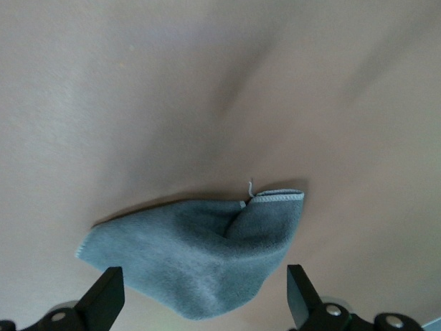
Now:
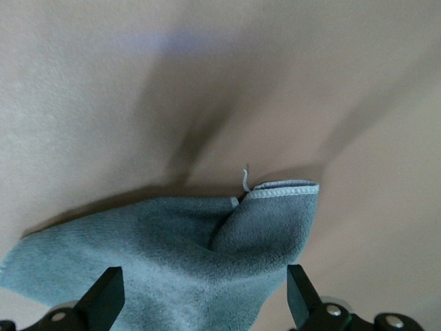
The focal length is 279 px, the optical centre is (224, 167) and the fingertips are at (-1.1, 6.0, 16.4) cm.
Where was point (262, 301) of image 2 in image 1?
[263, 279]
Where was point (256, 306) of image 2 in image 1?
[257, 281]
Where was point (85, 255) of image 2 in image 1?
[138, 239]
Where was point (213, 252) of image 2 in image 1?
[227, 239]
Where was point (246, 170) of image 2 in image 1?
[251, 182]
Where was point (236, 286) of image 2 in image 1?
[242, 264]
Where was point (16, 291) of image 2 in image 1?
[90, 262]
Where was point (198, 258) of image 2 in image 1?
[216, 242]
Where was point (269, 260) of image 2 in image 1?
[265, 245]
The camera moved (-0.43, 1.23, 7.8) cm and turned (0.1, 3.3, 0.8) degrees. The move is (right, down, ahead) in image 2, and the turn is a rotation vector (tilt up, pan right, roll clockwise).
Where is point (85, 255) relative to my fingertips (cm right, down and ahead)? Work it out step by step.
Same point in image 1: (138, 239)
Lens distortion: small
With the camera's turn undone = (138, 239) rotated by (-0.1, -3.3, -0.8) degrees = (121, 242)
Parallax in x = 121 - 85 = 36 px
Pixels from centre = 121 - 224 = -103 px
Depth = (focal length × move right - pixels from centre × move ahead) / parallax = (279 × (-0.43) - (-103) × 7.8) / 36 = (-119.97 - (-803.4)) / 36 = 683.43 / 36 = 19.0 cm
Right of the camera ≈ -9.6 cm
Down from the camera ≈ 6.1 cm
Offset = (right, down, depth) - fingertips = (-9.6, 6.1, 19.0) - (-1.1, 6.0, 16.4) = (-8.5, 0.1, 2.6) cm
If I closed now, would that point be between the fingertips? no
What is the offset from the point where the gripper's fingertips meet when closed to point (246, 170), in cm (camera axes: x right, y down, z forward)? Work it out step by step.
Same point in image 1: (251, 182)
Lens distortion: small
With the camera's turn undone = (251, 182) rotated by (-0.1, -3.3, -0.8) degrees = (235, 182)
Parallax in y = 182 - 170 = 12 px
Pixels from centre = 182 - 167 = 15 px
Depth = (focal length × move down - pixels from centre × move ahead) / parallax = (279 × 1.23 - 15 × 7.8) / 12 = (343.17 - 117) / 12 = 226.17 / 12 = 18.8 cm
Right of the camera = (x - centre x) × depth / focal length = (246 - 224) × 18.8 / 279 = 1.5 cm
Down from the camera = (y - centre y) × depth / focal length = (170 - 167) × 18.8 / 279 = 0.2 cm
Offset = (right, down, depth) - fingertips = (1.5, 0.2, 18.8) - (-1.1, 6.0, 16.4) = (2.6, -5.8, 2.4) cm
If I closed now, would that point be between the fingertips? no
